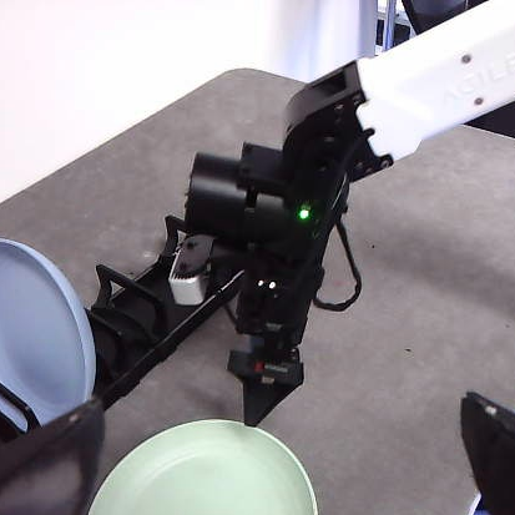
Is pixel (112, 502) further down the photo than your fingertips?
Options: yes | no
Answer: yes
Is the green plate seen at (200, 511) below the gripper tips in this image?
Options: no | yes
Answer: yes
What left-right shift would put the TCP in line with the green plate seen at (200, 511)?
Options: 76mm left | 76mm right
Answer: 76mm left
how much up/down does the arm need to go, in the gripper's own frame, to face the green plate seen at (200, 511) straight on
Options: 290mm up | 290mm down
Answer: 290mm down
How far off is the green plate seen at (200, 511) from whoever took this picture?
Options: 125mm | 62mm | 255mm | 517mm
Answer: 517mm
